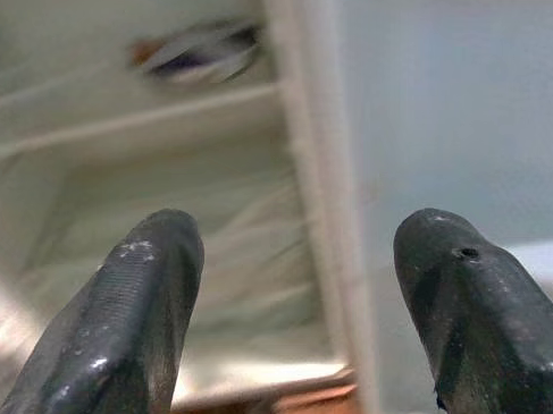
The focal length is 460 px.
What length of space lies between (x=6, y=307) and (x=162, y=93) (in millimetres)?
316

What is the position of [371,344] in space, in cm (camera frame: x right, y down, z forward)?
(7.5, 10.9, 36.3)

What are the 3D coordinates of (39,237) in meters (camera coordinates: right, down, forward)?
(-0.327, 0.042, 0.628)

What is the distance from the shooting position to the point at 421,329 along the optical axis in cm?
9.2

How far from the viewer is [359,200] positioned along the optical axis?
0.907 ft

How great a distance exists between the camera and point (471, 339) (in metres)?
0.07

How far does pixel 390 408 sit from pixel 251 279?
0.824ft

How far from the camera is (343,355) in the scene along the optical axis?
627 mm

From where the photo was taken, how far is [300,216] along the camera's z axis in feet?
1.80

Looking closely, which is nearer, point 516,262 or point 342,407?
point 516,262

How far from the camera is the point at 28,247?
60.1 centimetres

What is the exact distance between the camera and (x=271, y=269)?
607 mm

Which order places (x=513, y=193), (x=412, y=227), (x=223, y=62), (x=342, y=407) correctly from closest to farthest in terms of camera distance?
(x=412, y=227)
(x=513, y=193)
(x=223, y=62)
(x=342, y=407)

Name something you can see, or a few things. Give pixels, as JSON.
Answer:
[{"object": "fridge shelves", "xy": [123, 129]}]

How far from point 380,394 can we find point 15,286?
1.458 feet

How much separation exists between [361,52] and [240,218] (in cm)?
34.7

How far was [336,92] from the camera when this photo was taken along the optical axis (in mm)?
234

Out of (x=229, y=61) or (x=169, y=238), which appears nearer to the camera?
(x=169, y=238)
